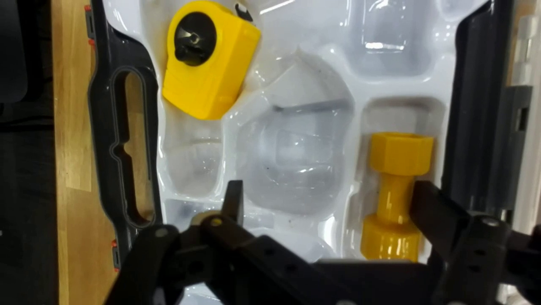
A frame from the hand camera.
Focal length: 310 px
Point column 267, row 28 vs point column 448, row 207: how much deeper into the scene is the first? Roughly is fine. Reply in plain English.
How much farther point column 267, row 28 is than point column 448, row 207 from the camera: 48 millimetres.
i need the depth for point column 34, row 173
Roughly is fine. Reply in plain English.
Point column 34, row 173 has a depth from the camera of 1172 millimetres.
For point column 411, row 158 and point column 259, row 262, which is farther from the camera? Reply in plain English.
Between point column 411, row 158 and point column 259, row 262, the more distant from the lens is point column 411, row 158.
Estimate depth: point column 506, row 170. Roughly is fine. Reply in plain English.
The z-distance from the camera to point column 506, row 170 is 149 millimetres.
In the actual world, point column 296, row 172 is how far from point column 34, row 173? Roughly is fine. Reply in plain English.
The real-world distance between point column 296, row 172 and point column 34, row 173 is approximately 1340 millimetres.
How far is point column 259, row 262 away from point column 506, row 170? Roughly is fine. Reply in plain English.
Point column 259, row 262 and point column 506, row 170 are 134 millimetres apart.
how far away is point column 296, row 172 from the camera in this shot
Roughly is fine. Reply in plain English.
From where the picture was taken, point column 296, row 172 is about 189 millimetres away.
